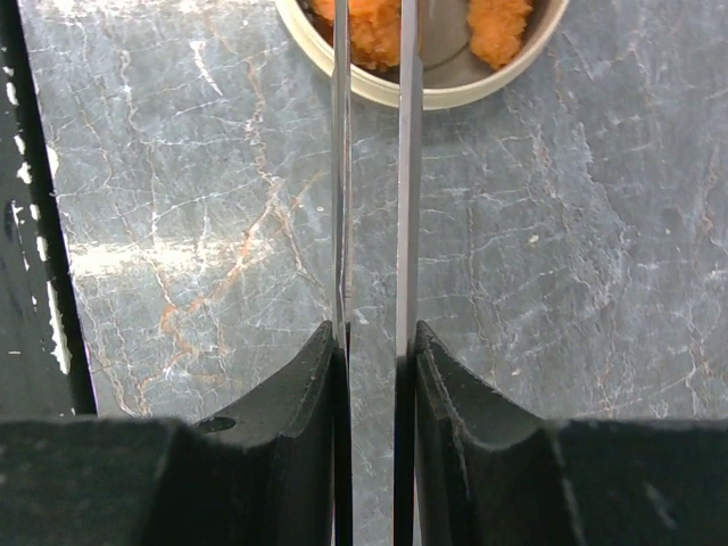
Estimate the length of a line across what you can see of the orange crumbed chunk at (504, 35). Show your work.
True size ~ 2.1 cm
Edge pixels: (472, 35), (522, 35)
Apparent size = 522 - 472 = 50 px
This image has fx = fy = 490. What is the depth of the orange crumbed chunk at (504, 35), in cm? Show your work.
Distance from the camera = focal length * true size / apparent size = 490 * 2.1 / 50 = 20.6 cm
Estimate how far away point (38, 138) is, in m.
0.212
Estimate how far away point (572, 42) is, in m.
0.230
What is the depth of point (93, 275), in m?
0.229
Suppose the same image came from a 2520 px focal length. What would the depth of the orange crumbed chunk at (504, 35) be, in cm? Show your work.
Distance from the camera = focal length * true size / apparent size = 2520 * 2.1 / 50 = 105.8 cm
